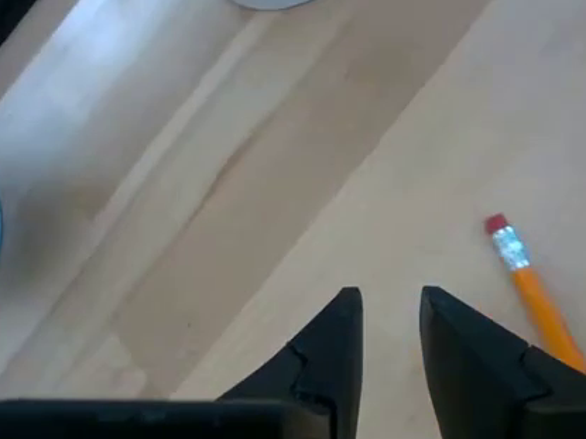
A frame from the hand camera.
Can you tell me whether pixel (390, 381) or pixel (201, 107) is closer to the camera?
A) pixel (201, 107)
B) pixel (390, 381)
B
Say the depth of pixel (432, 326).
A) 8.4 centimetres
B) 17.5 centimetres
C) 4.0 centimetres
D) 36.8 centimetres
A
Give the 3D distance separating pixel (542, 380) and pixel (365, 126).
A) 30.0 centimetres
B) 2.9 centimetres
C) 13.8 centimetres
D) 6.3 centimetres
C
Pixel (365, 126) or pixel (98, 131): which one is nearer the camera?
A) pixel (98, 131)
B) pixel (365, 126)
B
